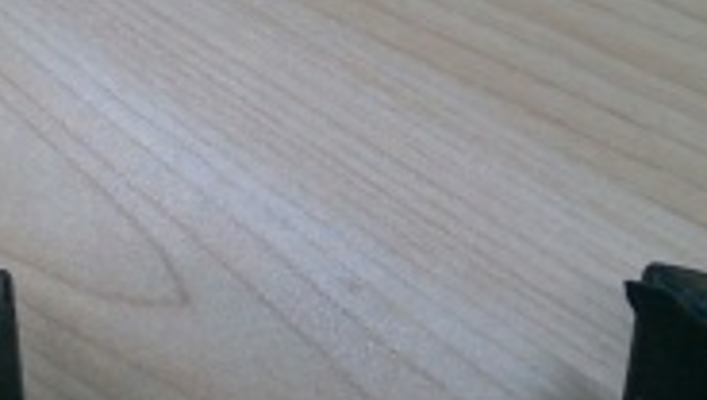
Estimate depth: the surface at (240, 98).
131 mm.

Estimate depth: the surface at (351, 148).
128 mm.

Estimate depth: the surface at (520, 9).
146 mm.

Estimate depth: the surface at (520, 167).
129 mm.

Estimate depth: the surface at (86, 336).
107 mm.

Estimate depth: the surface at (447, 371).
110 mm.

